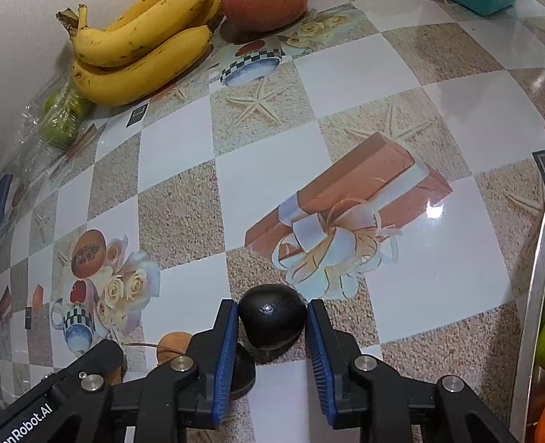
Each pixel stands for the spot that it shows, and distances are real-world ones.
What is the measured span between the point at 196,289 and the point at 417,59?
192 millimetres

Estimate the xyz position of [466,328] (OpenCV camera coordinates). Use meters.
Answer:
(0.083, 0.044, 0.099)

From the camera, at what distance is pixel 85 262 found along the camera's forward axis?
0.662 feet

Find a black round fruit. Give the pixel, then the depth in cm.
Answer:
(272, 319), 11.3 cm

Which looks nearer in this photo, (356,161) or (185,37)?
(356,161)

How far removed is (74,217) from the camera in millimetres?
227

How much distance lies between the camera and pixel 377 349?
111 millimetres

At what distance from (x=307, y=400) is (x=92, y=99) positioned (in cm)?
31.8

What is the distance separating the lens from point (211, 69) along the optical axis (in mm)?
218

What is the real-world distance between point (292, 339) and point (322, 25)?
218mm

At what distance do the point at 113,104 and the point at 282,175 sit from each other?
208 millimetres

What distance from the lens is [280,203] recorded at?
0.152 m

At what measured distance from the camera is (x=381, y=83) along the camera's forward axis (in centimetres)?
15.2

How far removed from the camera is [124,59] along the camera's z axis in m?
0.213

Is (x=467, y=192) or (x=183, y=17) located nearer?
(x=467, y=192)

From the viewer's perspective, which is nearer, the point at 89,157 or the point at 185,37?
the point at 185,37

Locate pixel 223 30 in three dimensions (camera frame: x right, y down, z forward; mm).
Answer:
(-48, -190, 245)

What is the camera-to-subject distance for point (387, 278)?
120mm
